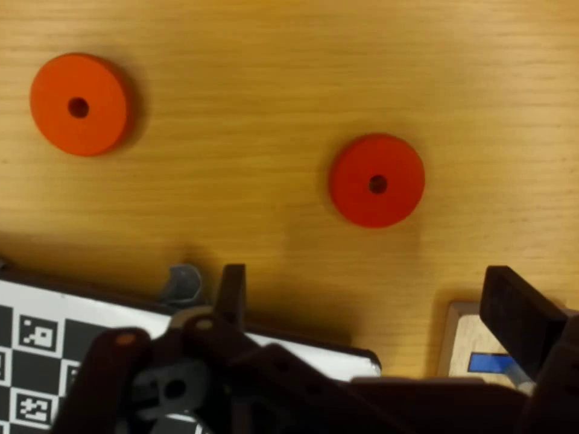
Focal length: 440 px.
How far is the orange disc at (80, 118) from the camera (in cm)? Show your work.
True size ≈ 3.6 cm
Edges: (80, 53), (80, 155)
Size in pixels = 155 - 53 = 102 px
Depth = focal length * true size / size in pixels = 440 * 3.6 / 102 = 15.5 cm
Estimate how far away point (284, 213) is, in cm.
18.4
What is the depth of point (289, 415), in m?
0.080
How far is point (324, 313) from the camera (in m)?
0.198
